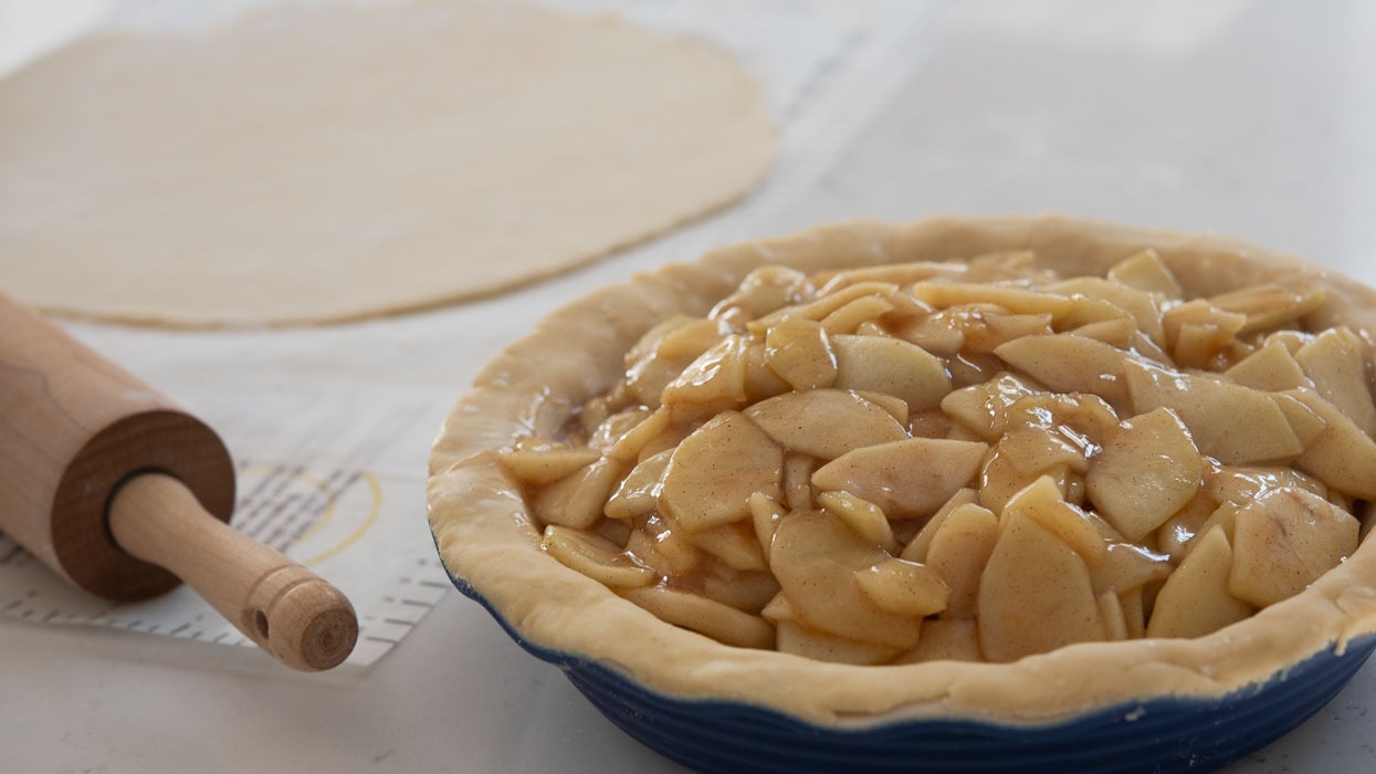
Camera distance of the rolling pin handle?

Close to 653mm.

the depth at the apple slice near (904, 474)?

Approximately 616mm.

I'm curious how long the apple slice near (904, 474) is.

My estimate is 43mm.

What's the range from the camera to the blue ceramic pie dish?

565mm, roughly.

